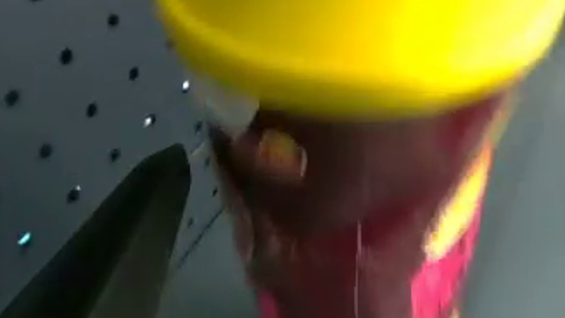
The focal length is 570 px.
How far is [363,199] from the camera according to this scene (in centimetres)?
9.0

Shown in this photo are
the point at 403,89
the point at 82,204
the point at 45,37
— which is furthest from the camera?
the point at 82,204

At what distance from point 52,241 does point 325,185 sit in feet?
0.57

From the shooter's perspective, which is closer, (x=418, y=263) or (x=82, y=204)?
(x=418, y=263)

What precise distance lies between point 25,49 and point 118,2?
0.04 m

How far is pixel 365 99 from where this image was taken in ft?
0.24

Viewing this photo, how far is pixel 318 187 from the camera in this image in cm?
8.9

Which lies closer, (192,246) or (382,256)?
(382,256)

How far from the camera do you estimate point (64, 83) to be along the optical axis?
0.22 meters

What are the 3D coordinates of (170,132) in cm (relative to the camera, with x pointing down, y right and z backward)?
(-1.2, -5.1, -27.8)

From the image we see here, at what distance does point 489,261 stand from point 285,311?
18.4 cm

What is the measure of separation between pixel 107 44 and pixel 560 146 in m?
0.26

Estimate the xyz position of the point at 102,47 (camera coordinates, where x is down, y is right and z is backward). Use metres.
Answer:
(-0.043, -0.068, -0.235)

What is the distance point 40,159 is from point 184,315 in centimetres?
10.7

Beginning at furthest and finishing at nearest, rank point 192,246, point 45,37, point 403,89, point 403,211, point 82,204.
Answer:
point 192,246 > point 82,204 > point 45,37 > point 403,211 > point 403,89

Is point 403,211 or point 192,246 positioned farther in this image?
point 192,246

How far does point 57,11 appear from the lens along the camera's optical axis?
216 millimetres

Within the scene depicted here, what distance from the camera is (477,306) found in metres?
0.26

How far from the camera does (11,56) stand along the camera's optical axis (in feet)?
0.67

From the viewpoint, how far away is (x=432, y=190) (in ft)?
0.29

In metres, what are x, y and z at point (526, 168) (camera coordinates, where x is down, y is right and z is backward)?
(0.006, 0.147, -0.320)

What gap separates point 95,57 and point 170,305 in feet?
0.41

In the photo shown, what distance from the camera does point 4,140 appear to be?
209mm
